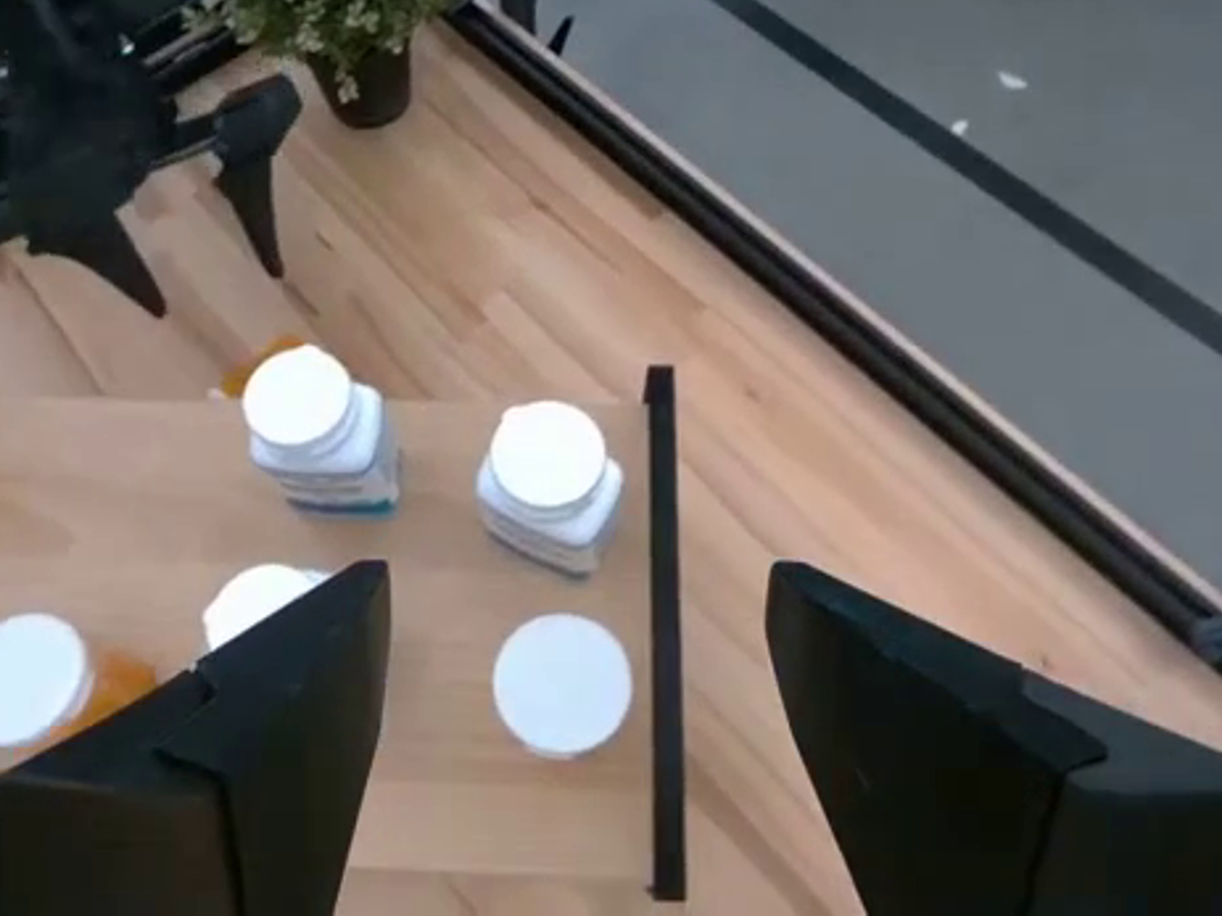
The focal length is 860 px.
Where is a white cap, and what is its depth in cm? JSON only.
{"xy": [563, 666], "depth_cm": 28.1}
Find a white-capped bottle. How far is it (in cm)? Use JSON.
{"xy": [323, 442], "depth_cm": 30.4}
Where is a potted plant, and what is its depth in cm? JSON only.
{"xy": [336, 17], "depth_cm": 52.3}
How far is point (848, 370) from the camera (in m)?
0.555
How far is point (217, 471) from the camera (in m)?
0.390
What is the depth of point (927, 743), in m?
0.073
